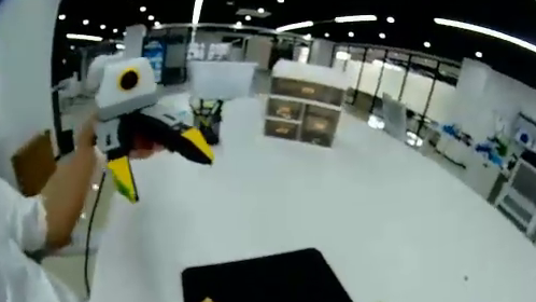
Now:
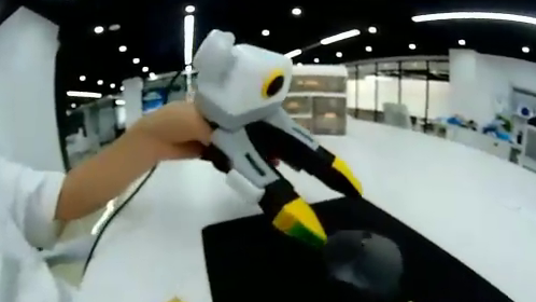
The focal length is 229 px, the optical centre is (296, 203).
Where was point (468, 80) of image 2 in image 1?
[475, 93]
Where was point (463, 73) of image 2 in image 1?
[471, 85]
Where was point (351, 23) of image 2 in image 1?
[371, 8]
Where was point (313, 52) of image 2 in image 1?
[325, 26]
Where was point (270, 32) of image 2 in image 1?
[285, 0]
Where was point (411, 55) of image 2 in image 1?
[424, 52]
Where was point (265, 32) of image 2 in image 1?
[280, 0]
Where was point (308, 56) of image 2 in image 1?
[319, 30]
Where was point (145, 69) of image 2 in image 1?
[151, 18]
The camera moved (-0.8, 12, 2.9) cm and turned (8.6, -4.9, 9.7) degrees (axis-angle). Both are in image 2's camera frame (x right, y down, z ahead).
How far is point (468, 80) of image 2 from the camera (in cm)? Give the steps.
In image 1: (475, 93)
Lens distortion: too large to triangulate
Depth ≈ 316.2 cm
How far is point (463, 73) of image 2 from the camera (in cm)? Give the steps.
In image 1: (471, 85)
Lens distortion: too large to triangulate
Depth ≈ 320.3 cm
